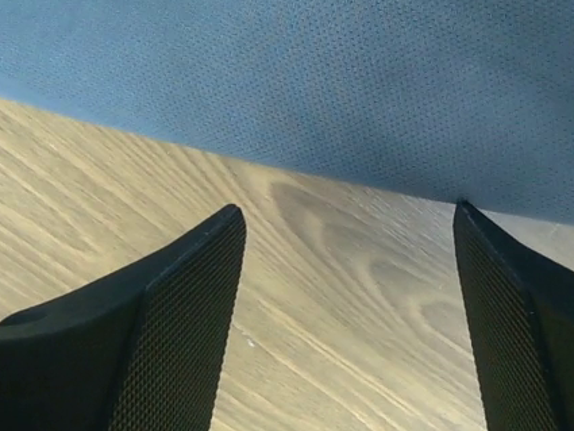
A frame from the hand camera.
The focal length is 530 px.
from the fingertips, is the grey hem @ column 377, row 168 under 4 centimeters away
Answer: Yes
